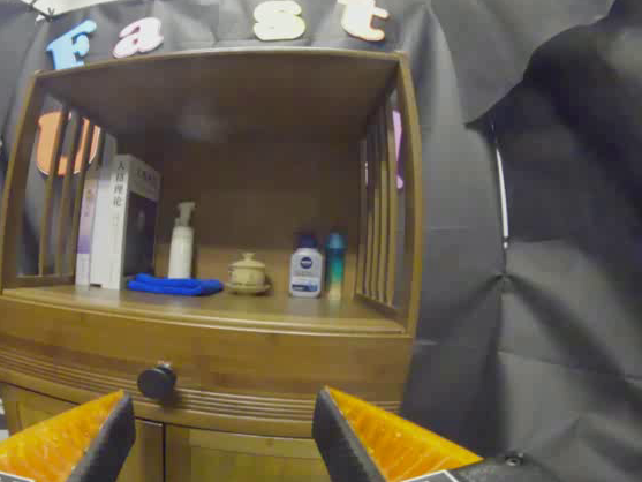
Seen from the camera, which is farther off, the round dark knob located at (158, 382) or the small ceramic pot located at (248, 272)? Of the round dark knob located at (158, 382) and the small ceramic pot located at (248, 272), the more remote from the camera is the small ceramic pot.
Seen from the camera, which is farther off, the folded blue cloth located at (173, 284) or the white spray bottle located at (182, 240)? Of the folded blue cloth located at (173, 284) and the white spray bottle located at (182, 240), the more remote from the camera is the white spray bottle.
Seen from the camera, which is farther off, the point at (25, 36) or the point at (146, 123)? Of the point at (25, 36) and the point at (146, 123), the more remote from the camera is the point at (25, 36).
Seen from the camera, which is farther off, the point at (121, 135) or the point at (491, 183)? Of the point at (121, 135) and the point at (491, 183), the more remote from the camera is the point at (491, 183).
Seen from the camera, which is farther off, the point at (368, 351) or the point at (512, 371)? Of the point at (368, 351) and the point at (512, 371), the more remote from the camera is the point at (512, 371).
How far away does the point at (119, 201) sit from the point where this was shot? Looking through the camera, the point at (119, 201) is about 56.8 cm away.
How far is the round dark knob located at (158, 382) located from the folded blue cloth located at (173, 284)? Straight-line distance, the round dark knob located at (158, 382) to the folded blue cloth located at (173, 284): 28.5 cm.
